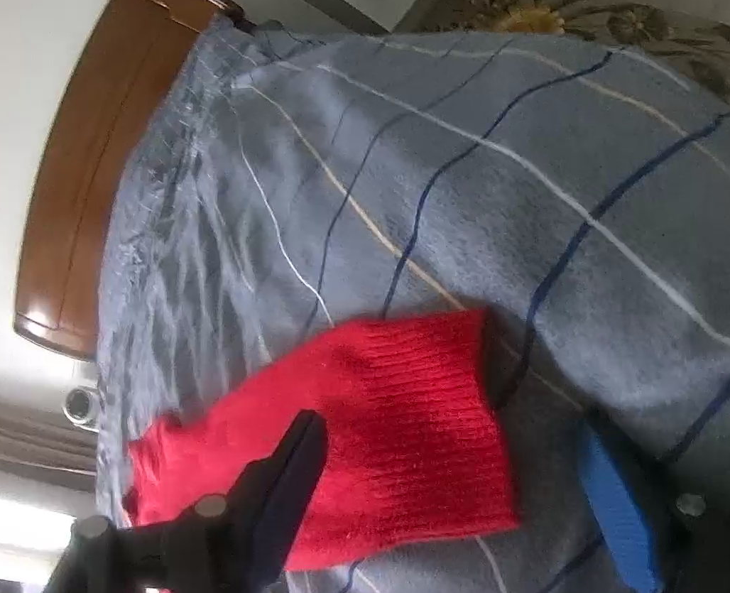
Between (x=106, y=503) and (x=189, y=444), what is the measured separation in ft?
3.246

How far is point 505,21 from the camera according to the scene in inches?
41.01

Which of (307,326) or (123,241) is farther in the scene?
(123,241)

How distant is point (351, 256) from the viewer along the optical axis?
0.170 m

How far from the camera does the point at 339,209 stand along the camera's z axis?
18.6 cm

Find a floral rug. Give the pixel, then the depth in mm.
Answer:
(688,43), 602 mm

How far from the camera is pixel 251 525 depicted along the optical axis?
0.237 feet

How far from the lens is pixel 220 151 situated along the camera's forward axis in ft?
1.392

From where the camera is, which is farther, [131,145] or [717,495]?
[131,145]

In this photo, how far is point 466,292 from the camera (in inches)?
4.62

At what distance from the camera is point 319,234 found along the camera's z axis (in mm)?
199

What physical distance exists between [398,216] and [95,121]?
1.843 m

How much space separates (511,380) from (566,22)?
45.00 inches

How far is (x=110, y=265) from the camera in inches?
57.98

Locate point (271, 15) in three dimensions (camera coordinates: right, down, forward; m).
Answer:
(-0.451, -1.175, 1.554)

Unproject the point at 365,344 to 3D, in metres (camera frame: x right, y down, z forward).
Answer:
(0.000, 0.016, 0.144)

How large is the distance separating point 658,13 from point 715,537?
1088 mm
